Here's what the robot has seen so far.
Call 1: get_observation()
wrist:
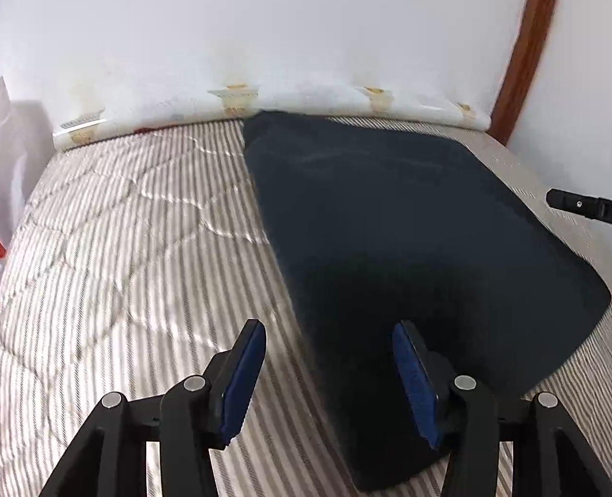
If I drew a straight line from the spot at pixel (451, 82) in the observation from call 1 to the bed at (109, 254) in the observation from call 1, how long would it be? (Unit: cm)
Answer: 64.6 centimetres.
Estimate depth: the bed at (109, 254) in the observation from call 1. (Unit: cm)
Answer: 21.8 centimetres.
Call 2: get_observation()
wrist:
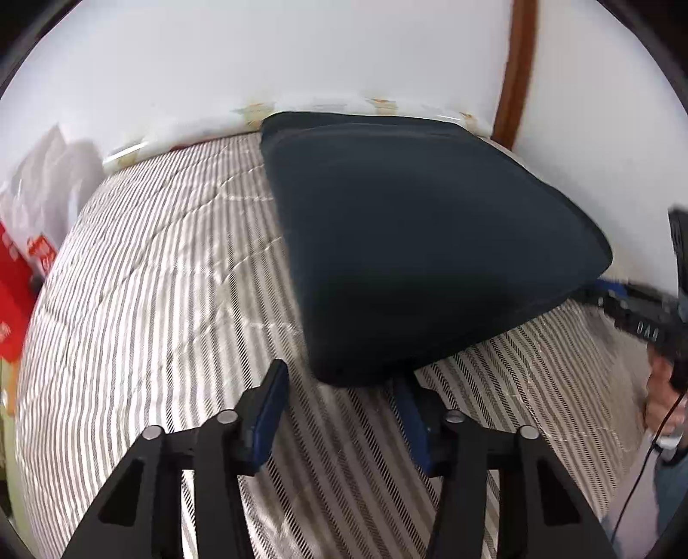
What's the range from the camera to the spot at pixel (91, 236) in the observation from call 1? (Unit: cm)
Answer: 22.8 centimetres.
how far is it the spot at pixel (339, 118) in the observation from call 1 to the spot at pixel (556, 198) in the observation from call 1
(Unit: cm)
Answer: 35.1 centimetres.
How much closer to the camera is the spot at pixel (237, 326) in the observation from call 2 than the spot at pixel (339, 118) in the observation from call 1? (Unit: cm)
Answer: 31.1 centimetres.
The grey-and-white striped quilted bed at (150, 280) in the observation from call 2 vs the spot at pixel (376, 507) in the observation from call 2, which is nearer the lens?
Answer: The spot at pixel (376, 507) in the observation from call 2.
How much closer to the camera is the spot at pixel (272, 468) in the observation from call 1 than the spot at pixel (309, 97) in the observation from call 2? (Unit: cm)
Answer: 24.6 centimetres.
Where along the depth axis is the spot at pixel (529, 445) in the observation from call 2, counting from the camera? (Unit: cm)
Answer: 5.5 centimetres.
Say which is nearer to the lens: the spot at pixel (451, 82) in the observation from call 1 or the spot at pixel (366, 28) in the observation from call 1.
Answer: The spot at pixel (366, 28) in the observation from call 1.
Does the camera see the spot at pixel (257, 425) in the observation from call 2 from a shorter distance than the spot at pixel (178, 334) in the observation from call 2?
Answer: Yes.
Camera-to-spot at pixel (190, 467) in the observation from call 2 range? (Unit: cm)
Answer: 6.2 centimetres.
